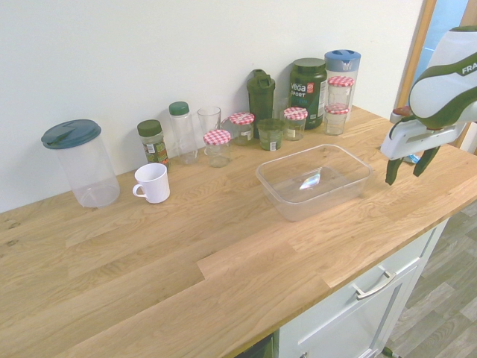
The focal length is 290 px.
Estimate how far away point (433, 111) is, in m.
0.461
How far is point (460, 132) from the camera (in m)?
0.659
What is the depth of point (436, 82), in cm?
45.0
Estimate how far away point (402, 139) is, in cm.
60.5
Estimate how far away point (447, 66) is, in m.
0.439
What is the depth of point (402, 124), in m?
0.599
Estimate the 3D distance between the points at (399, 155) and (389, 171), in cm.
7.6
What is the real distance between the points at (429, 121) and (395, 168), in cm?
21.6
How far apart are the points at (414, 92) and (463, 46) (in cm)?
11.9
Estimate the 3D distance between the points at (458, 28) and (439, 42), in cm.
3.3
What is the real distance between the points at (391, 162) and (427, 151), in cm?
9.9
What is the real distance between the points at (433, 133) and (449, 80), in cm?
23.5
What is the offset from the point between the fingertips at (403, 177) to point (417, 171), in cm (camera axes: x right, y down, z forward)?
3.8, -1.7, 0.4
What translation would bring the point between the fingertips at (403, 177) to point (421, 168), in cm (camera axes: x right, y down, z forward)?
4.0, -2.2, -0.9
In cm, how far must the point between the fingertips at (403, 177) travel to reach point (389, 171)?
6.2
